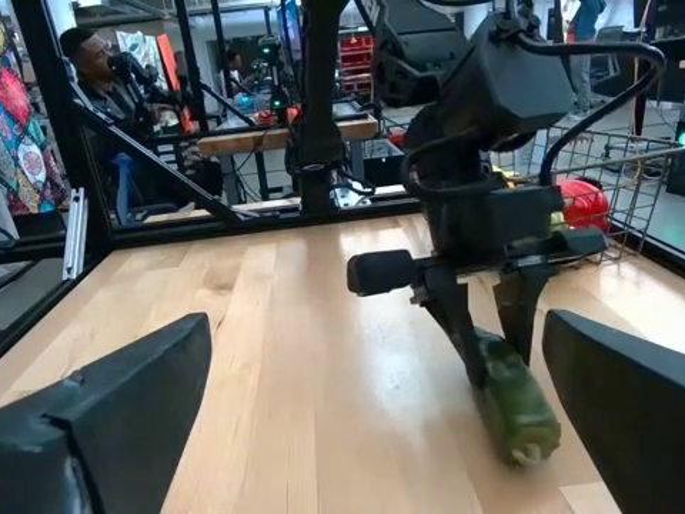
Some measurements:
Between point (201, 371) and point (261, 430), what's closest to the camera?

point (201, 371)

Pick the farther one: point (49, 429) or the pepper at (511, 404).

the pepper at (511, 404)

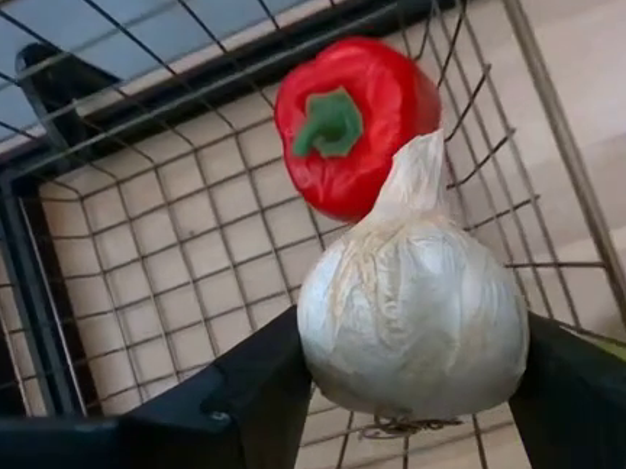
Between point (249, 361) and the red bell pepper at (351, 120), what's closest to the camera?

point (249, 361)

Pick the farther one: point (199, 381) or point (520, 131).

point (520, 131)

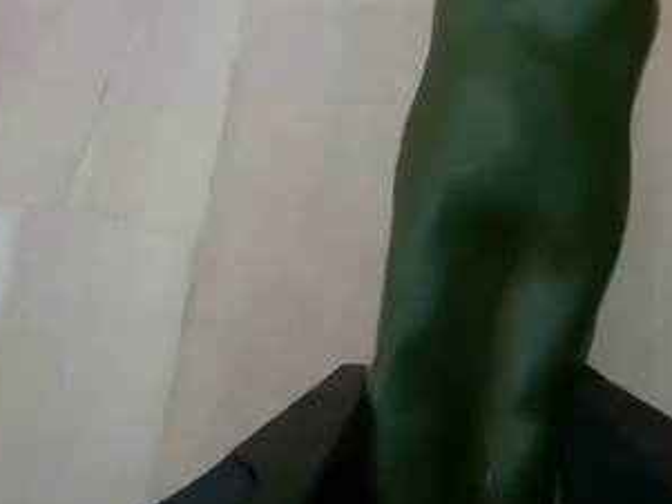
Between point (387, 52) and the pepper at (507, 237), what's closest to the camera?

the pepper at (507, 237)

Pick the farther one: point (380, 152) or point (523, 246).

point (380, 152)

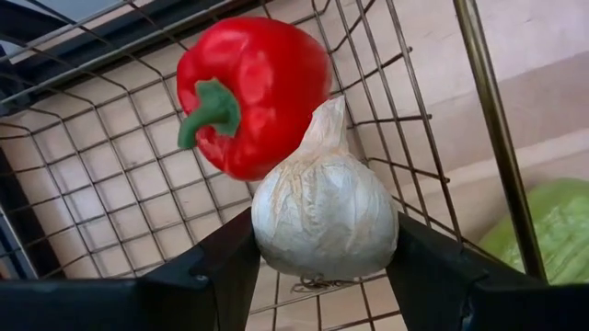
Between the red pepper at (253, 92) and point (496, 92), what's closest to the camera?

point (496, 92)

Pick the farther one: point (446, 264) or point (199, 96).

point (199, 96)

